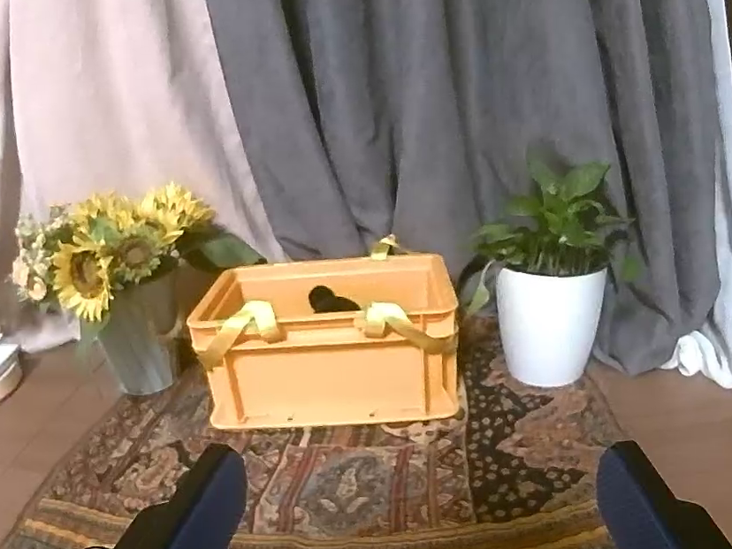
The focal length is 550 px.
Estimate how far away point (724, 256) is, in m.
0.63
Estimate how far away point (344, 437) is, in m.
0.59
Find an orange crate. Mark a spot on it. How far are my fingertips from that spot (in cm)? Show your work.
Where the fingertips would meet: at (424, 449), depth ≈ 12.9 cm
Orange crate: at (334, 356), depth ≈ 57.9 cm
Forward = object depth - fingertip depth = 57.9 - 12.9 = 45.0 cm
Right of the fingertips ≈ -9.3 cm
Down from the fingertips ≈ 2.6 cm
Total distance = sqrt(forward^2 + right^2 + down^2) = sqrt(45.0^2 + (-9.3)^2 + 2.6^2) = 46.0 cm
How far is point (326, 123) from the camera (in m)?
0.71
